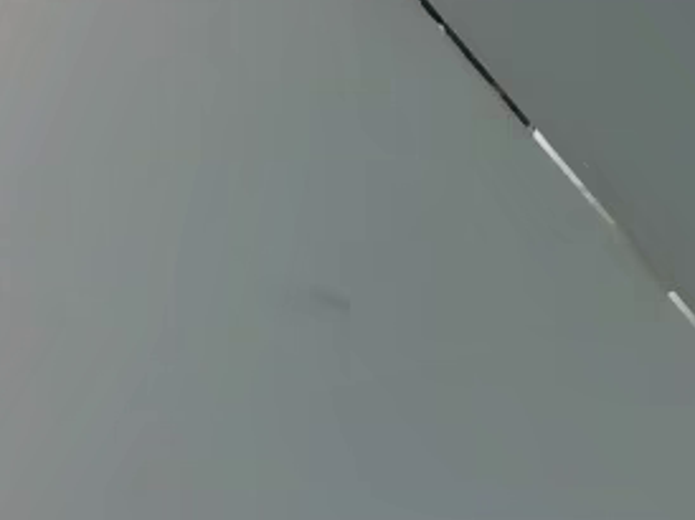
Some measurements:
Q: distance camera the spot at 391,513
(1) 0.548 m
(2) 1.110 m
(3) 0.780 m
A: 3
Q: How far is the spot at 135,508 from me, looking through this camera?
(1) 0.767 m
(2) 0.360 m
A: 1
Q: how far apart the spot at 135,508 and the spot at 569,376
(1) 0.232 m
(2) 0.051 m
(3) 0.140 m
(4) 0.085 m
A: 1
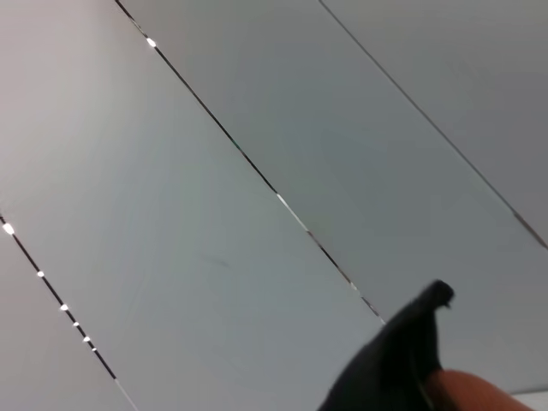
Q: distance camera the spot at 78,395
(1) 1.079 m
(2) 0.711 m
A: 2
Q: How far is the spot at 276,296 from me, looking through this camera?
(1) 0.811 m
(2) 0.483 m
A: 1
Q: how far apart the spot at 94,207 and the spot at 87,171
(1) 0.039 m
(2) 0.083 m
(3) 0.057 m
(4) 0.121 m
A: 3
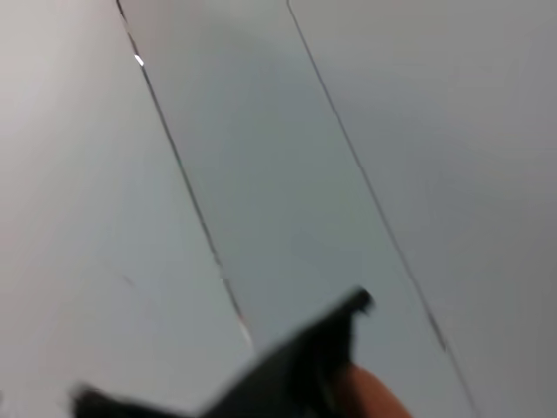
Q: distance camera the spot at 155,320
(1) 1.665 m
(2) 0.788 m
(3) 0.176 m
(4) 0.373 m
A: 2
Q: How far is the spot at 307,300 from me, looking through this camera?
(1) 0.373 m
(2) 0.726 m
(3) 0.192 m
A: 2
Q: how far apart the spot at 56,268 and the spot at 184,175
(1) 0.152 m
(2) 0.240 m
A: 2
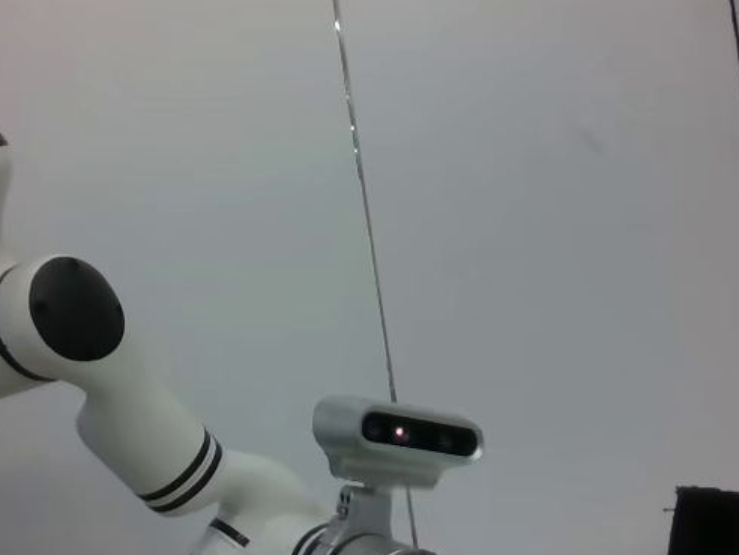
Q: distance camera the spot at 670,337
(1) 0.859 m
(2) 0.445 m
A: 1
Q: How far is the spot at 385,363 from me, looking through this camera?
(1) 0.494 m
(2) 0.837 m
A: 2
Q: how far apart the spot at 116,549 and the spot at 126,172
(1) 0.092 m
(2) 0.658 m
(3) 0.341 m
(4) 0.177 m
A: 3
